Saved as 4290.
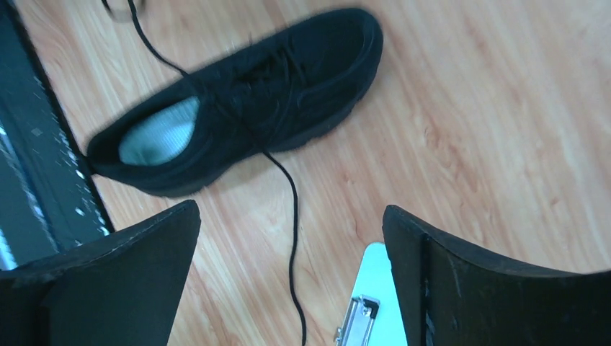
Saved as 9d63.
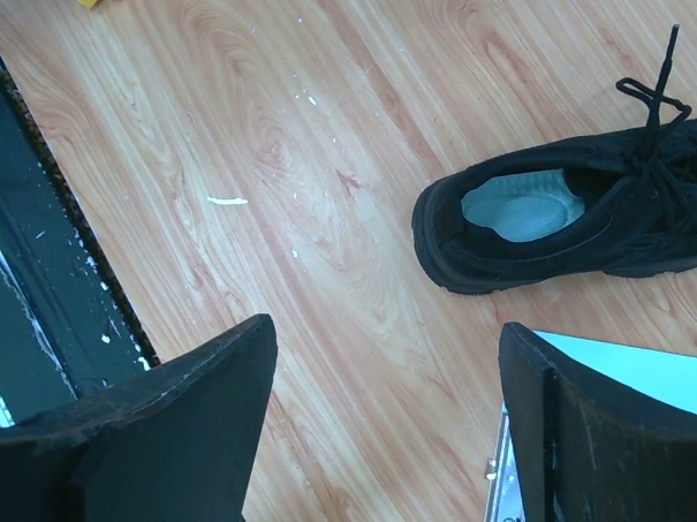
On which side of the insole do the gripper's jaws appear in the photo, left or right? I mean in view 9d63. Left.
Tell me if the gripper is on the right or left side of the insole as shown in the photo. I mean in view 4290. Right.
